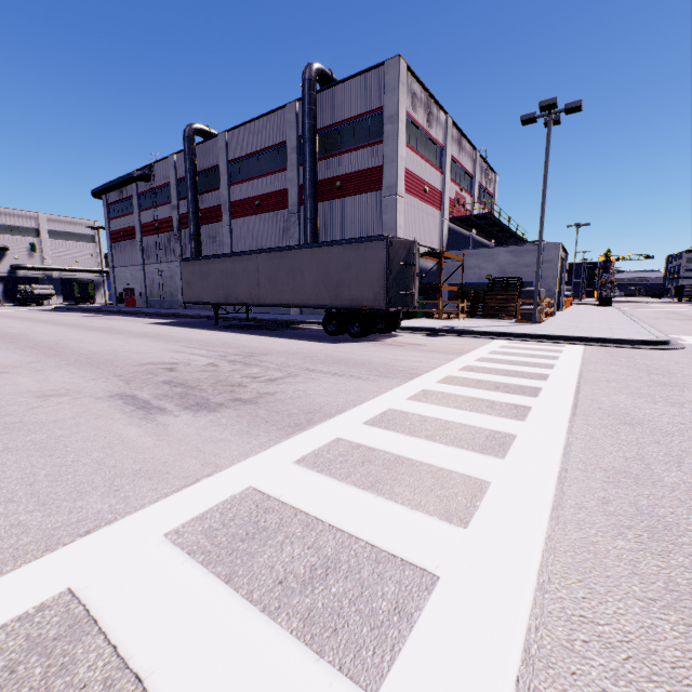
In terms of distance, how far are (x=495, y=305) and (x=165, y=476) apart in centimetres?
2349

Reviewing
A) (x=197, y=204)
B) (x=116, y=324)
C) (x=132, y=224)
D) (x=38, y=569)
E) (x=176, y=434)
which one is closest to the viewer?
(x=38, y=569)

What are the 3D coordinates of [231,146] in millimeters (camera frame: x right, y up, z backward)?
(-9489, 16594, -28781)

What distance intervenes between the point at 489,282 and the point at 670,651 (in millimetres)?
24446

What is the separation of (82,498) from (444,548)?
124 inches

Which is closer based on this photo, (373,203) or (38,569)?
(38,569)

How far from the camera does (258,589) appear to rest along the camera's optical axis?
7.07ft

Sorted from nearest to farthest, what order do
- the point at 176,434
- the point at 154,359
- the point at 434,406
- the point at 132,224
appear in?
the point at 176,434 → the point at 434,406 → the point at 154,359 → the point at 132,224

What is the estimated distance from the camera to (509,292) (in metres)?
23.2

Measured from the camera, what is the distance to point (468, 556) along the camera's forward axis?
2426 millimetres

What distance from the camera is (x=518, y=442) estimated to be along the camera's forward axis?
4270 mm

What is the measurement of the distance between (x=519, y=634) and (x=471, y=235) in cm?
3592

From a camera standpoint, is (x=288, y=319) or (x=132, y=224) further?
(x=132, y=224)

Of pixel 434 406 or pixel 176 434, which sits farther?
pixel 434 406

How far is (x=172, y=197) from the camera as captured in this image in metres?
34.3

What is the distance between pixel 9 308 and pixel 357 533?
61135 mm

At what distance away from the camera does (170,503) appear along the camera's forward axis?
120 inches

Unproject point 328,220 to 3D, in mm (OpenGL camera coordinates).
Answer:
(-1241, 8760, -24062)

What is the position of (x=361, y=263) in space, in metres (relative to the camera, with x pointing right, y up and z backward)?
(0.62, 3.28, -13.71)

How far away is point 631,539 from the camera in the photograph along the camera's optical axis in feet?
8.51

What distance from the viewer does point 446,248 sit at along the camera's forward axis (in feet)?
92.2

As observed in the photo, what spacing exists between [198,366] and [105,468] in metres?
5.42

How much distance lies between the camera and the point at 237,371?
8.23 metres
